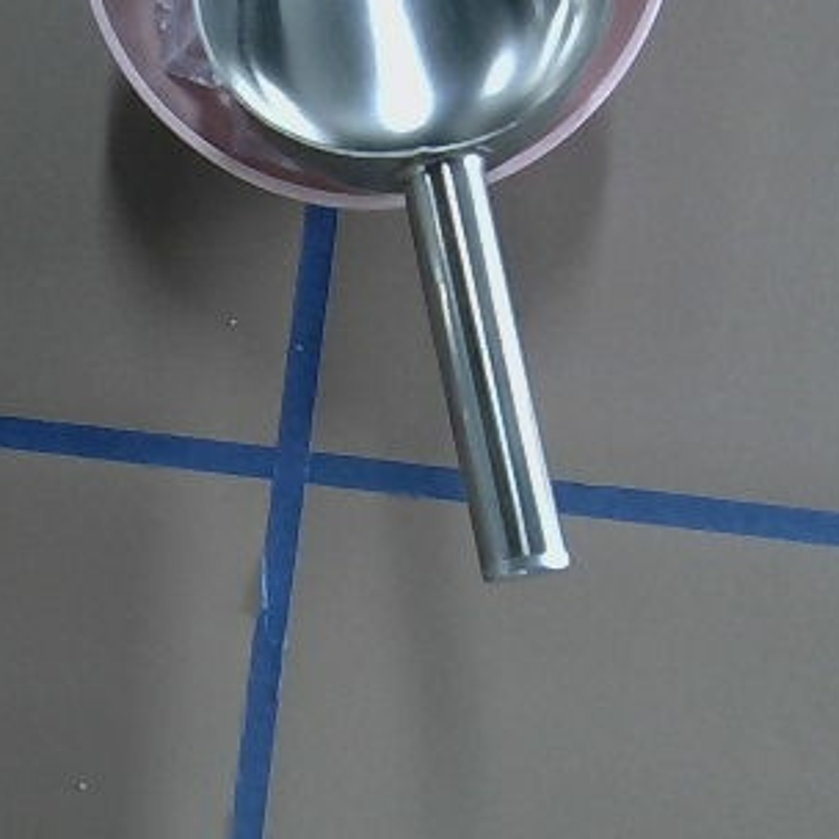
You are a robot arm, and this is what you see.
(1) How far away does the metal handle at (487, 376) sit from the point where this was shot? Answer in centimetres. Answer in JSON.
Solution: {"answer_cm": 27.4}
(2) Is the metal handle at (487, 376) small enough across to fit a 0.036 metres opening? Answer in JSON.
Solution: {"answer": true}
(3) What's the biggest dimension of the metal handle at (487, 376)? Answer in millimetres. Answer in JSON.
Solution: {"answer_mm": 93}
